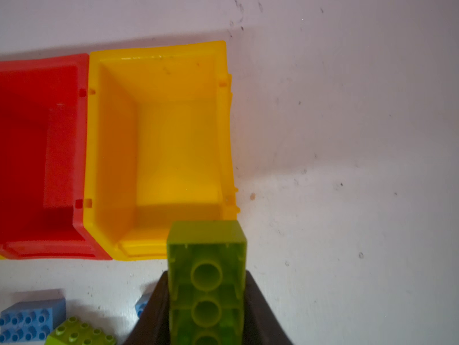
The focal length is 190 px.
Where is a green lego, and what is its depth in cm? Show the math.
Position in the image: (206, 245)
Edge pixels: (168, 282), (244, 282)
Apparent span = 244 − 168 = 76 px
Real span ≈ 3.1 cm
Distance from the camera = focal length × real span / apparent span = 190 × 3.1 / 76 = 7.8 cm
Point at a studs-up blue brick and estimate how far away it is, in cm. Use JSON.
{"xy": [26, 321], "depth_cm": 21.4}
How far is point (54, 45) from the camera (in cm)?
26.6
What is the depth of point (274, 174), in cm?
22.3
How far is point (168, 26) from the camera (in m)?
0.252
